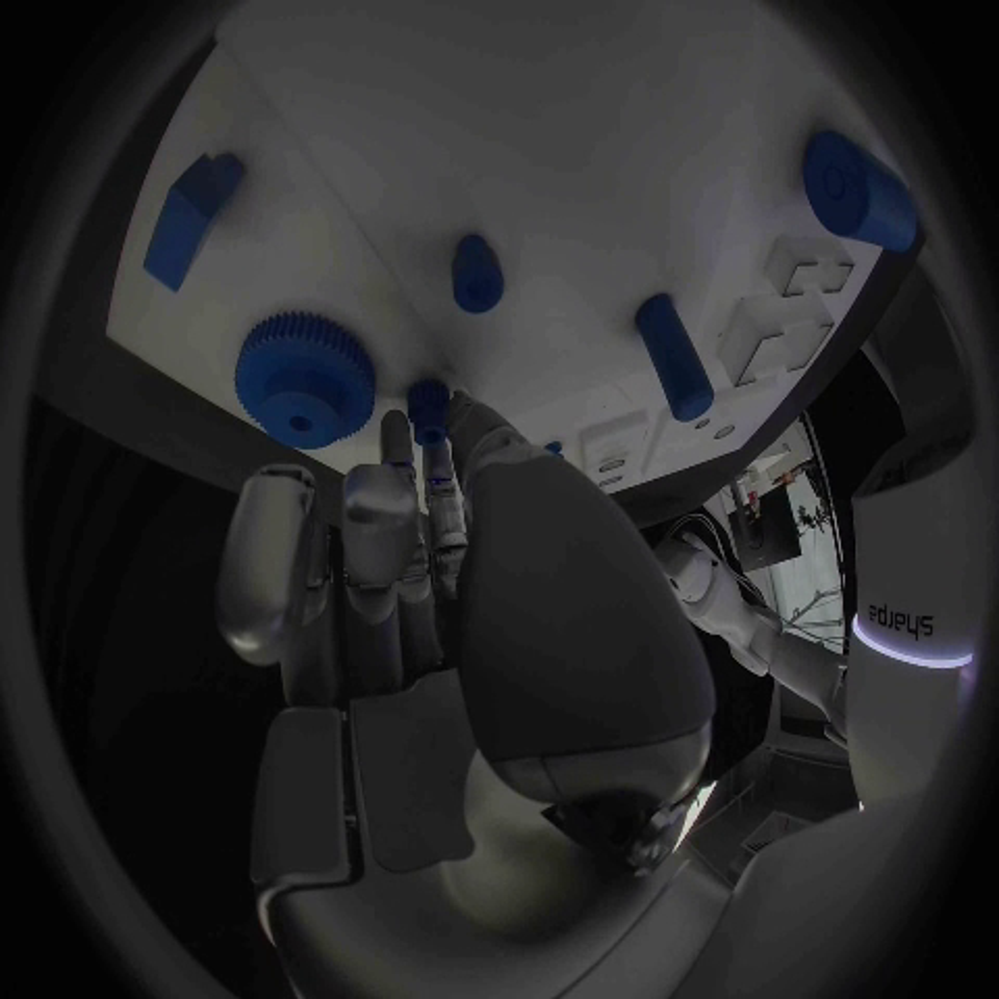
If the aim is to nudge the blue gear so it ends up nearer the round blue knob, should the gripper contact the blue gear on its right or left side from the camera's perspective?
Left
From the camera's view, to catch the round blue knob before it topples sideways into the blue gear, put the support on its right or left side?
Left
